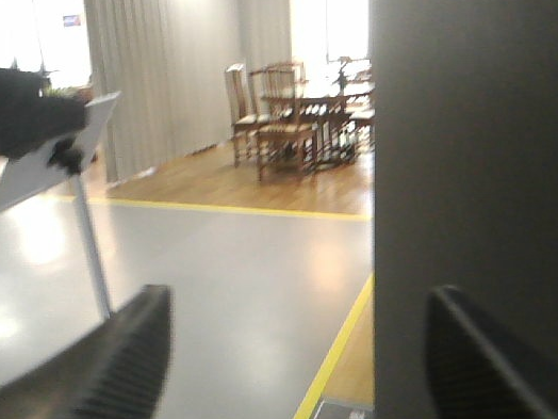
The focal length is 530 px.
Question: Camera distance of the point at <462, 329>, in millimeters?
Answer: 96 mm

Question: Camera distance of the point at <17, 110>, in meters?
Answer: 0.356 m

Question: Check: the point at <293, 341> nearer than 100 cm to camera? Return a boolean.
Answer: False

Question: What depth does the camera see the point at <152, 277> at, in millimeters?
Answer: 3126 mm

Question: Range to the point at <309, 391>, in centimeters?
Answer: 198.1 cm

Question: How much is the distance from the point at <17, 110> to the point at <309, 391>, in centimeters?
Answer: 181.1 cm

